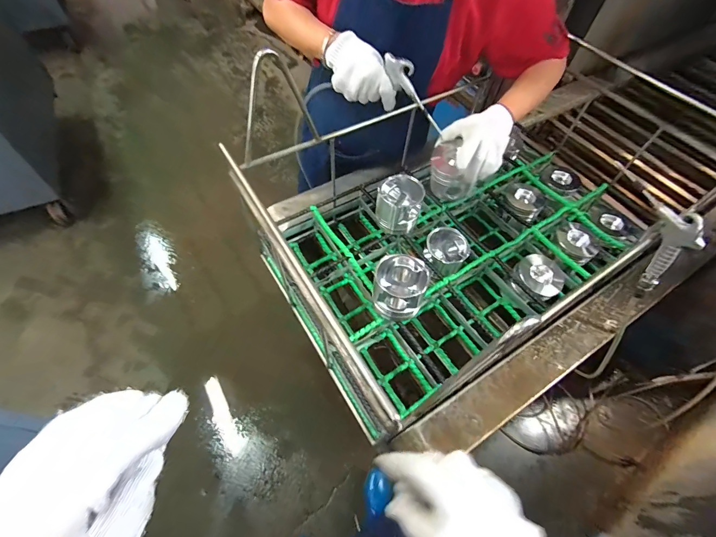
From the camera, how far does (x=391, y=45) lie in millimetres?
672

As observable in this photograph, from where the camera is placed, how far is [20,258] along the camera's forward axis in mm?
1655

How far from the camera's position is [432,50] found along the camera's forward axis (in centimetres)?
67.1

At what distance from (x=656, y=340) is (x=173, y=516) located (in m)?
1.76

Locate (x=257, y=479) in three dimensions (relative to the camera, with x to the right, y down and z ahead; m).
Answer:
(-0.344, 0.724, 1.147)

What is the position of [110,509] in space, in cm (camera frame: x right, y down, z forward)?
(-15.5, 15.2, 21.0)

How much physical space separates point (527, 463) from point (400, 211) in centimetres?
116.5

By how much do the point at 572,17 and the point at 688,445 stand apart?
4.879ft

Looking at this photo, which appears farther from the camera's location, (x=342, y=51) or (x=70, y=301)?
(x=70, y=301)

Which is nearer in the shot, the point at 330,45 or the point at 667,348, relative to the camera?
the point at 330,45

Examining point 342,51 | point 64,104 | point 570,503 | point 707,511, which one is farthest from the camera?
point 64,104

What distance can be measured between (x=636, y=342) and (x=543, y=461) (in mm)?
572

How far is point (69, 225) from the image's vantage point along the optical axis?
1666 mm

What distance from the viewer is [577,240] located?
2.480ft

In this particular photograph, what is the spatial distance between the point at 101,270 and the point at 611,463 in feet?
7.89

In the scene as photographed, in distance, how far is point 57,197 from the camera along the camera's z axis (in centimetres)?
164.3

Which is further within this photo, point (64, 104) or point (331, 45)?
point (64, 104)

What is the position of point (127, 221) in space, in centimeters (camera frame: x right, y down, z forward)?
(-121.5, -24.8, 176.3)

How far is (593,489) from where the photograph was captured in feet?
4.21

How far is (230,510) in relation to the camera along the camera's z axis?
109.4 cm

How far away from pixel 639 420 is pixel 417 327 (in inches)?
46.51

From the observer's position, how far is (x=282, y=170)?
186.8cm

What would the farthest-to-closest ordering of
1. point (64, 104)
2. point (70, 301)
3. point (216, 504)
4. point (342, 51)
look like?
point (64, 104), point (70, 301), point (216, 504), point (342, 51)
